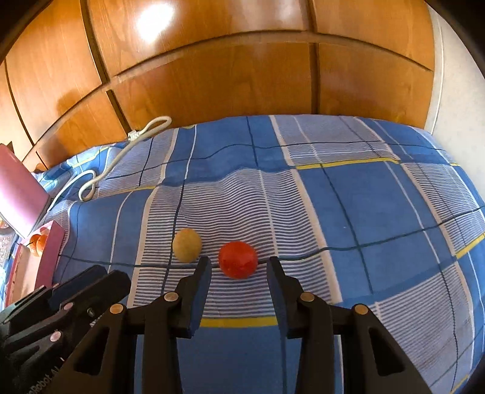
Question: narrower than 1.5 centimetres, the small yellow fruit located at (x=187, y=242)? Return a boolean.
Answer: false

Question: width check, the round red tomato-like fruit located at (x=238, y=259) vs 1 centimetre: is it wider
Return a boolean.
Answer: true

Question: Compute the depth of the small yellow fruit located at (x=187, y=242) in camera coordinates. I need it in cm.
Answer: 14.7 centimetres

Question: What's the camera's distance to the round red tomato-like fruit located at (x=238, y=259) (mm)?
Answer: 128 millimetres

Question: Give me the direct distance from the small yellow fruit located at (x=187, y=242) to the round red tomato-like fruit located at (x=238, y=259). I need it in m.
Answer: 0.046 metres

